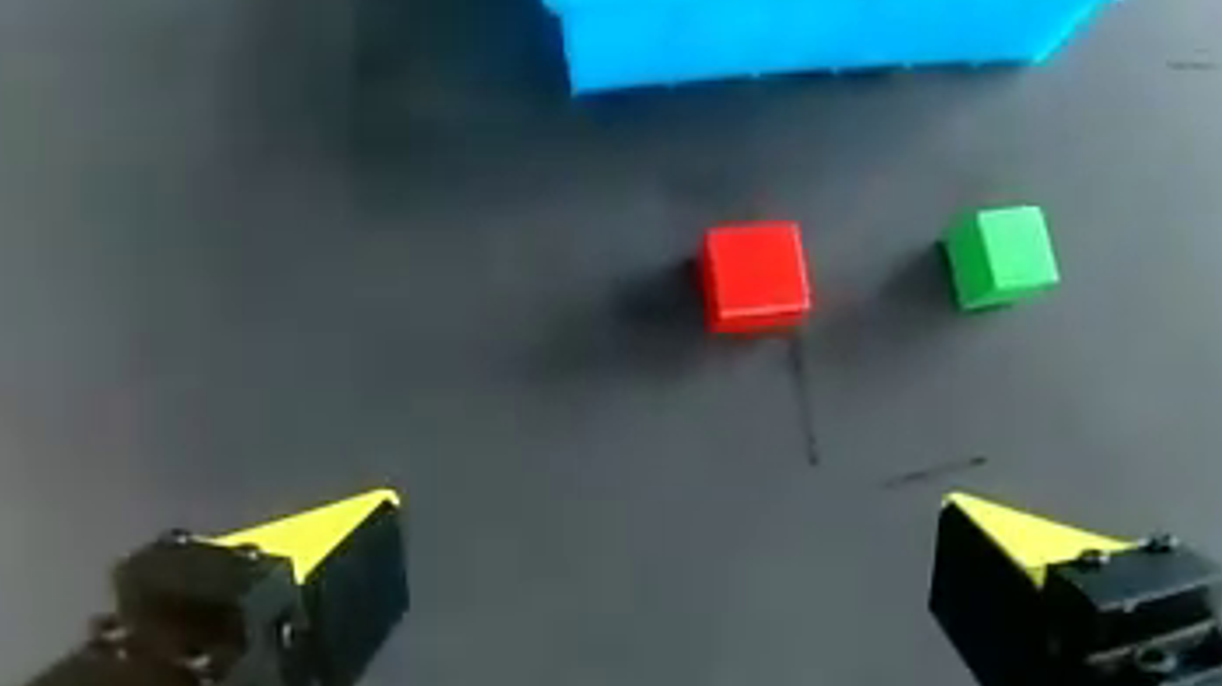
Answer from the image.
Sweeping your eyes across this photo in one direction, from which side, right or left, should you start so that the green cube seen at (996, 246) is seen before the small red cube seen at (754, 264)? Right
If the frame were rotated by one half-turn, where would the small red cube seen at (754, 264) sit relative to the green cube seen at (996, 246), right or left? Right
